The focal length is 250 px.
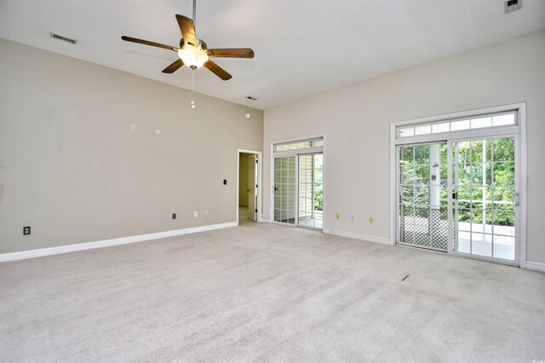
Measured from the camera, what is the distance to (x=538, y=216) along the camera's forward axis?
3391mm

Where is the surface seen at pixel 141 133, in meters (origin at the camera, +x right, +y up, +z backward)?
(-2.61, 0.96, -4.99)

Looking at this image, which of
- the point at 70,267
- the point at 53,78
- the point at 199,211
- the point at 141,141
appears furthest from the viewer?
the point at 199,211

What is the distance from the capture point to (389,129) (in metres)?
4.77

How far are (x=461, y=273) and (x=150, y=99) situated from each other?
6051 mm

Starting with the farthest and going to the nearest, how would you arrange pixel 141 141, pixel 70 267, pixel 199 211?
pixel 199 211, pixel 141 141, pixel 70 267

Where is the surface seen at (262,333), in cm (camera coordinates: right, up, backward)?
(-8, -122, -200)

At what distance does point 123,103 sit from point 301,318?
4840mm

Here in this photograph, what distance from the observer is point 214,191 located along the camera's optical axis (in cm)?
616

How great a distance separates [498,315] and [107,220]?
5604mm

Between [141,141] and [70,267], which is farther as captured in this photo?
[141,141]

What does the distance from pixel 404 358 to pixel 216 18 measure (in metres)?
3.92

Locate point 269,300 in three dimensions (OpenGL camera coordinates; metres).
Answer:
(-0.03, -1.21, -2.54)

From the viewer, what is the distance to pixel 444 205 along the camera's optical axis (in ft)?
13.9

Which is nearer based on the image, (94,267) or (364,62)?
(94,267)

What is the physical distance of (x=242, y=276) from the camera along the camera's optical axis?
316 centimetres

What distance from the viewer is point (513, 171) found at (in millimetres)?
3621

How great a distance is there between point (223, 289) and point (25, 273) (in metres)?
2.69

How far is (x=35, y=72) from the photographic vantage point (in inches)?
154

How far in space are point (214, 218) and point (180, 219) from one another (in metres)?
0.85

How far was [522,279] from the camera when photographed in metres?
3.09

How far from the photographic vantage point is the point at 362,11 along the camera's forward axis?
3.03m

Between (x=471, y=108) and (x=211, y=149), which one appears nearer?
(x=471, y=108)
